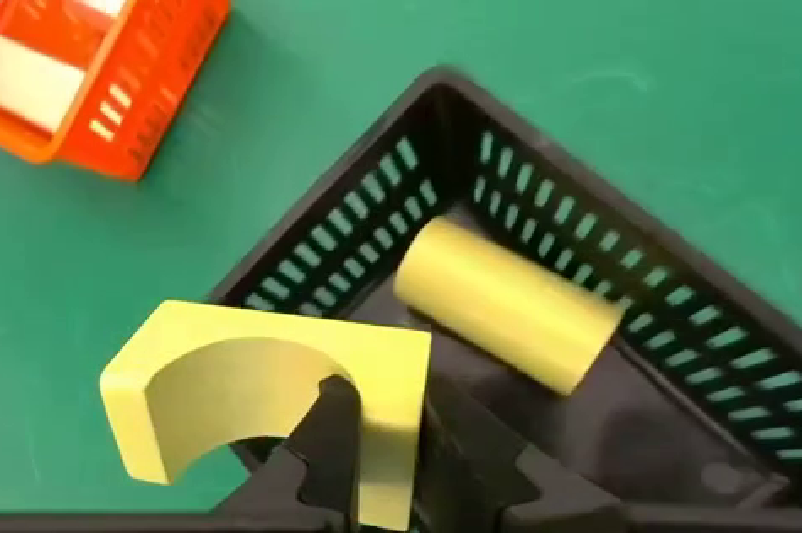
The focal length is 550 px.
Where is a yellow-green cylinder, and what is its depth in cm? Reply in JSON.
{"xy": [509, 314], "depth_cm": 15.1}
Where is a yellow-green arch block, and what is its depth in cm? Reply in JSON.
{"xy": [264, 405], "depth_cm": 11.8}
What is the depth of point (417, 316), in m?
0.184
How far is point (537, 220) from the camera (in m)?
0.152
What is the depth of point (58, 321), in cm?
23.8
